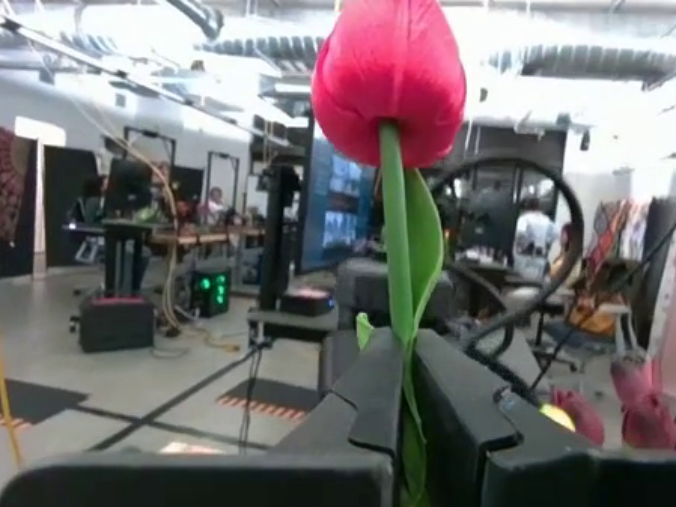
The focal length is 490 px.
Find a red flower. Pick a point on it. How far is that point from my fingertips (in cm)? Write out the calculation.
Where the fingertips would meet: at (407, 360), depth ≈ 11.0 cm
Red flower: at (390, 75), depth ≈ 10.2 cm
Forward = object depth - fingertip depth = 10.2 - 11.0 = -0.8 cm
Right of the fingertips ≈ -0.4 cm
Down from the fingertips ≈ -6.1 cm
Total distance = √(forward² + right² + down²) = √((-0.8)² + (-0.4)² + (-6.1)²) = 6.2 cm
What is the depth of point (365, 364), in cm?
8.6
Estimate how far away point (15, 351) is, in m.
3.608
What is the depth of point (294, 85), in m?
5.456
